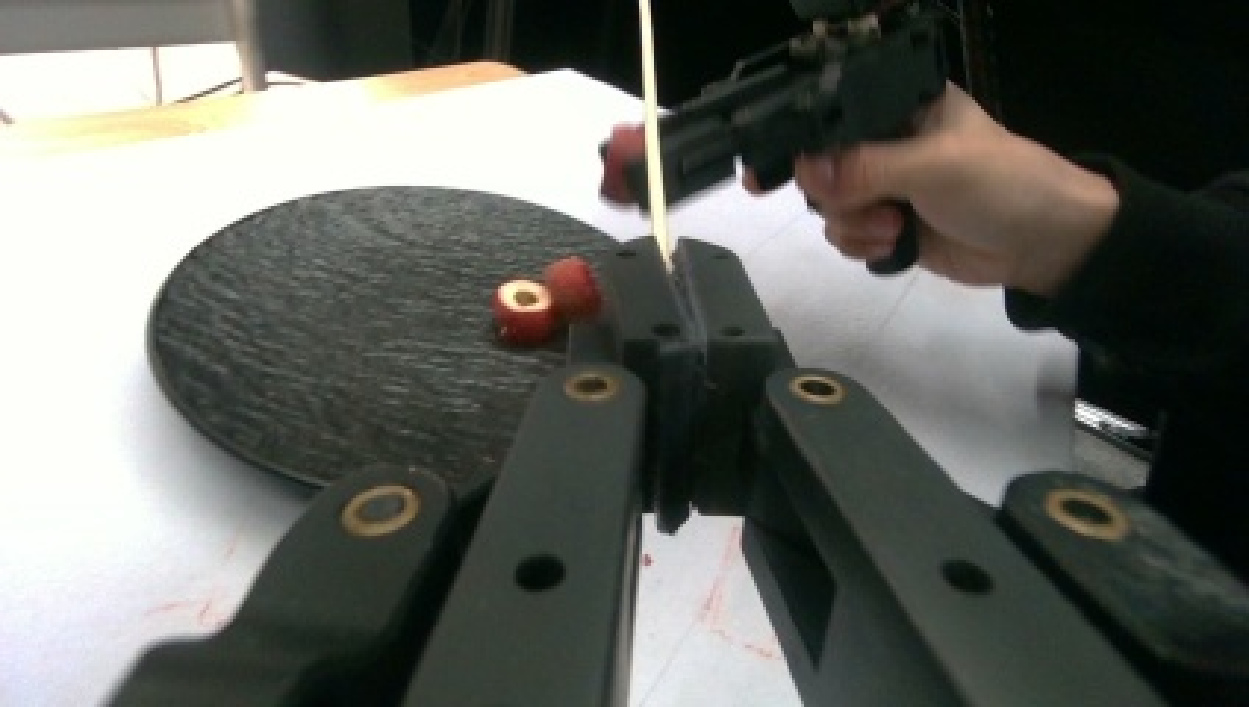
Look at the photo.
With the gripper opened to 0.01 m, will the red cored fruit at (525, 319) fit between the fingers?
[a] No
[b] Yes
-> [a] No
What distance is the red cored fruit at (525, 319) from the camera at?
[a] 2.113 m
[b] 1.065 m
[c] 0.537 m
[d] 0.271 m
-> [d] 0.271 m
